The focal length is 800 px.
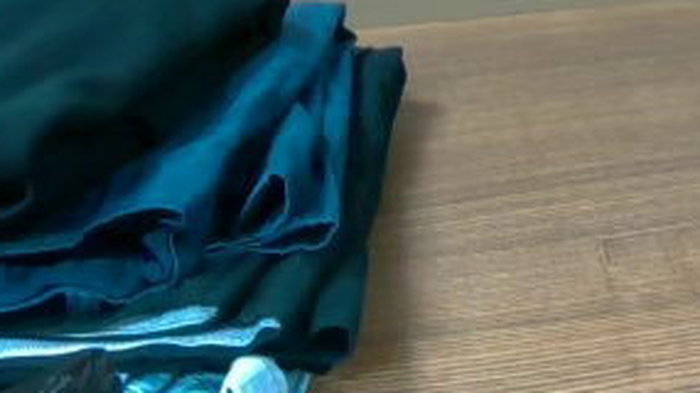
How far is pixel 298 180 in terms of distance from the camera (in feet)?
1.082

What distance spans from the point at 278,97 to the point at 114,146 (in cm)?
8.1

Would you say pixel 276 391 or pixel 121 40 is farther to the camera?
pixel 121 40

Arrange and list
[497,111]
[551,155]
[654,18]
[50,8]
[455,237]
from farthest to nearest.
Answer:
[654,18] → [497,111] → [551,155] → [455,237] → [50,8]

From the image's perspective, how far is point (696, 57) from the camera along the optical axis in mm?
501

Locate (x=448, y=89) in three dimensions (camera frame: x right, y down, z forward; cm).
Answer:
(6.5, -7.0, 51.8)

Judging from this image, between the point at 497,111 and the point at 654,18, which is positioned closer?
the point at 497,111

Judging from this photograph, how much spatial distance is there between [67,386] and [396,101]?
37.8cm

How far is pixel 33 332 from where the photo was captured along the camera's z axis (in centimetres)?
30.7

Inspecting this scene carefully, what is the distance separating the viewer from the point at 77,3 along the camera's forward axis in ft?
1.194

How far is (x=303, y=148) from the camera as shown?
0.345 meters

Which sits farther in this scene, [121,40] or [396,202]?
[396,202]

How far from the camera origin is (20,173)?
0.286 metres

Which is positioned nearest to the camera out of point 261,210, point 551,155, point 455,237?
point 261,210

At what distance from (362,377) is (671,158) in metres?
0.208

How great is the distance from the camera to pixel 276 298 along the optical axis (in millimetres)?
298

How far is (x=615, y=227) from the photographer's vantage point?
0.379 metres

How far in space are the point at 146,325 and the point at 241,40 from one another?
15.5 centimetres

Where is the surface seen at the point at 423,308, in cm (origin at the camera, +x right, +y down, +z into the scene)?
(3.4, 4.9, 35.9)

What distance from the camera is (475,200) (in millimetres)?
416

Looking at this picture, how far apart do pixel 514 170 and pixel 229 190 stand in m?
0.172

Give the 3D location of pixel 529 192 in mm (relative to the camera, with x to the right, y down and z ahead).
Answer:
(94, -1, 413)

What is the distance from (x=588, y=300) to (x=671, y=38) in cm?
27.4
